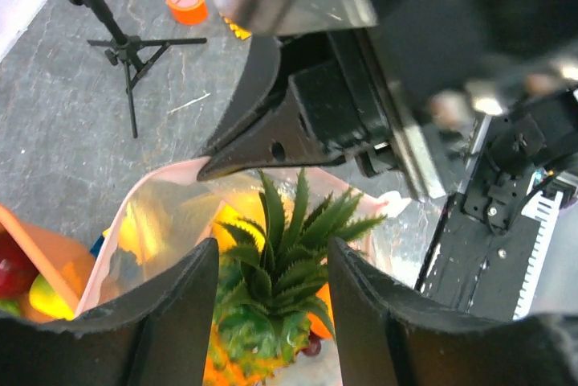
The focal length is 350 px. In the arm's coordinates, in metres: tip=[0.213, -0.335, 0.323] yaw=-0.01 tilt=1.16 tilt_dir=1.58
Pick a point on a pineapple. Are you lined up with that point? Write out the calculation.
Pineapple: at (282, 241)
Spot straight below the gripper: (276, 248)
Gap right in the image ≈ 0.004 m
Gap up in the image ≈ 0.004 m
Image right, in the arm's axes = (cos(yaw), sin(yaw)) = (cos(-0.01), sin(-0.01)) = (1.000, -0.010)
Image up, in the arm's axes = (-sin(yaw), cos(yaw)) = (0.010, 1.000)
Move = gap right × image right + gap up × image up = 0.004 × (1.000, -0.010) + 0.004 × (0.010, 1.000) = (0.004, 0.004) m
New position = tip + move = (0.213, -0.335) + (0.004, 0.004) = (0.217, -0.331) m
Distance to move = √(0.004² + 0.004²) = 0.006 m
Lined up (within 0.02 m)? 0.006 < 0.02, so yes
